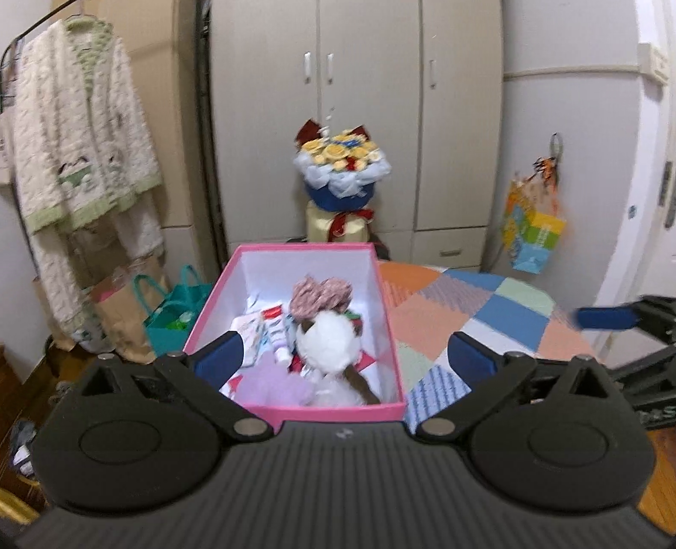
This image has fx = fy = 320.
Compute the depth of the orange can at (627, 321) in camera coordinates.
I don't see an orange can.
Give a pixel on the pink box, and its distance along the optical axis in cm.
(295, 413), 23.1 centimeters
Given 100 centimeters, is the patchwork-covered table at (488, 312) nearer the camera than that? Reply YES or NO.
YES
